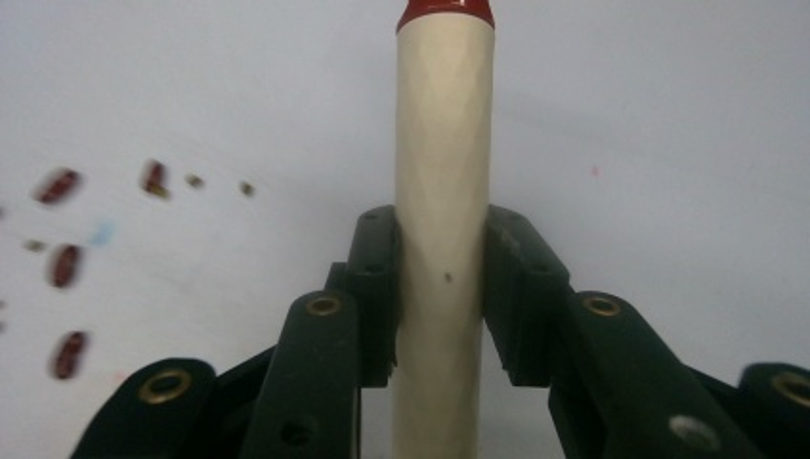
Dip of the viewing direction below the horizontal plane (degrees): 66°
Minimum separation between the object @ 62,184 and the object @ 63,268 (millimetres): 24mm
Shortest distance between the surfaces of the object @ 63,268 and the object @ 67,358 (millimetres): 19mm
